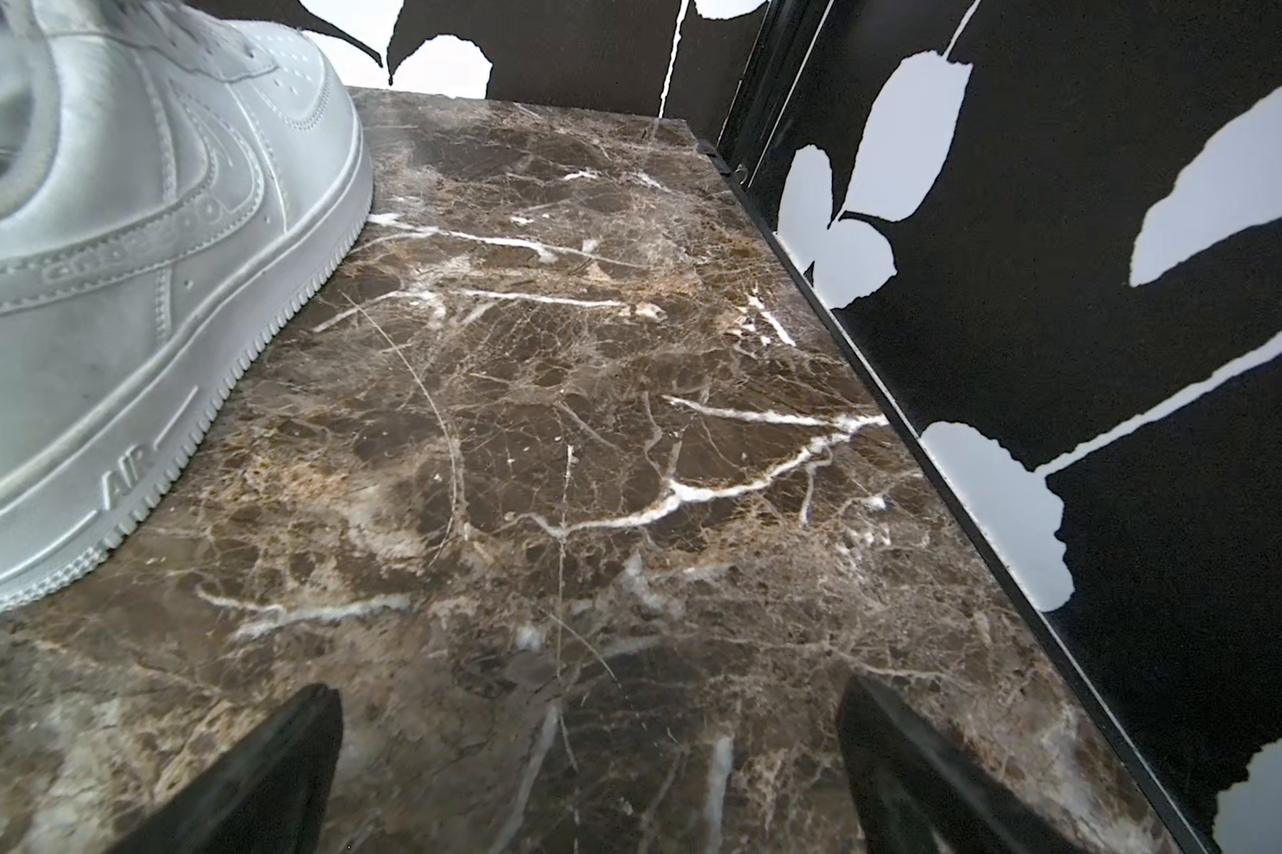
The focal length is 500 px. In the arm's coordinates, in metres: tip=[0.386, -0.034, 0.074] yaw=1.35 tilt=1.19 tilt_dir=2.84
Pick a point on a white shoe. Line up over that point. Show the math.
White shoe: at (72, 275)
Where the gripper would land: (542, 764)
Gap right in the picture ≈ -0.128 m
Gap up in the picture ≈ 0.078 m
Picture right, in the arm's axes = (cos(yaw), sin(yaw)) = (cos(1.35), sin(1.35)) = (0.219, 0.976)
Picture up, in the arm's axes = (-sin(yaw), cos(yaw)) = (-0.976, 0.219)
Move = gap right × picture right + gap up × picture up = -0.128 × (0.219, 0.976) + 0.078 × (-0.976, 0.219) = (-0.104, -0.108) m
Target = tip + move = (0.386, -0.034) + (-0.104, -0.108) = (0.282, -0.142) m
Distance to move = √((-0.104)² + (-0.108)²) = 0.150 m
Lined up already (within 0.02 m)? 0.150 ≥ 0.02, so no
